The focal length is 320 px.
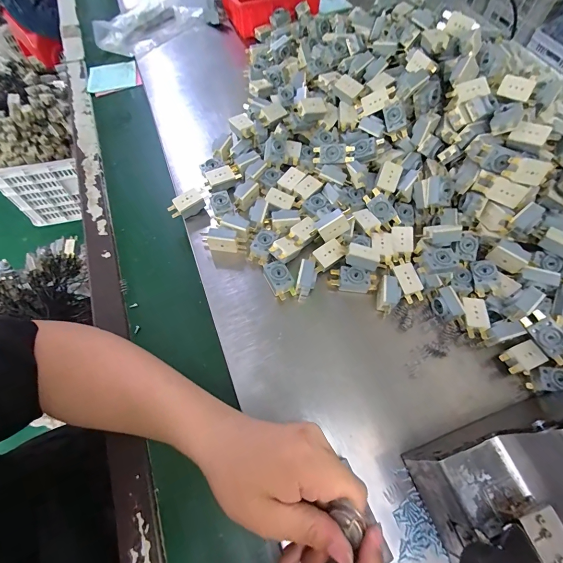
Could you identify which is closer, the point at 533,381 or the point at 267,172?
the point at 533,381

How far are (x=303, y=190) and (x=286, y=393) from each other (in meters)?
0.277

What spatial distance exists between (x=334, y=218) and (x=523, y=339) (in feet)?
0.848

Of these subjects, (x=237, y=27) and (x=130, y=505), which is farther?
(x=237, y=27)

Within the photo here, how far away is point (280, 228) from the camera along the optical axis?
0.428 metres

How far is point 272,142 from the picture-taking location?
46.2 cm

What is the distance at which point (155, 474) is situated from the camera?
318 mm

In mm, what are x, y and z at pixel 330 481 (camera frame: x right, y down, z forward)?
(30, 125, 197)

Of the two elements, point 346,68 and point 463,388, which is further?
point 346,68

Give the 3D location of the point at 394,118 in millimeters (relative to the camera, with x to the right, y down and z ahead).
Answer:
(161, -232, 450)

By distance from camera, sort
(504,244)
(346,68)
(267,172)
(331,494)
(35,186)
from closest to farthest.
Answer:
(331,494), (504,244), (267,172), (346,68), (35,186)

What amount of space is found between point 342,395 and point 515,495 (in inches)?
6.12

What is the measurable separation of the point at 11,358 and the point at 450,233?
470 millimetres

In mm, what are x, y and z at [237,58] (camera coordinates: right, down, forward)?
(-88, -445, 630)

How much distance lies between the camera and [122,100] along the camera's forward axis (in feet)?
2.014

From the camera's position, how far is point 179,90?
0.577 meters

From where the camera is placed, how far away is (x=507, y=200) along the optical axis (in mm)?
385

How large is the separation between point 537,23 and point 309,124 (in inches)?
86.90

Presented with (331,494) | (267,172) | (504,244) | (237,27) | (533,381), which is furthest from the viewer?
(237,27)

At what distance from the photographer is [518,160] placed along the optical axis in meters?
0.361

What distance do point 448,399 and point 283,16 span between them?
77.4 cm

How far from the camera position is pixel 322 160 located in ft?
1.537

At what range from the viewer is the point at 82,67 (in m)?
0.648
